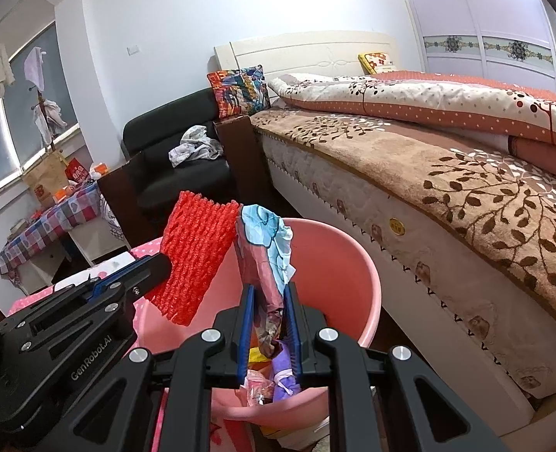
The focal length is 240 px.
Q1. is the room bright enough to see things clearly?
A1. Yes, the room is well lit and objects are easy to make out.

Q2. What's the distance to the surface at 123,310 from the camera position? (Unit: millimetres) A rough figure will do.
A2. 81

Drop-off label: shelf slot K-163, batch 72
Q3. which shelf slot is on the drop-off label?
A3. The label gives shelf slot K-163.

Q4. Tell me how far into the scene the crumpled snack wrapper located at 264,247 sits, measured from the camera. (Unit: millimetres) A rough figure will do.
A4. 129

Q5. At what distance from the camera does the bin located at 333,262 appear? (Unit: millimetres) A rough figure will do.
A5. 256

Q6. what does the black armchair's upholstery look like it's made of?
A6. It looks like black leather or faux leather.

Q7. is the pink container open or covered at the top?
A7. open

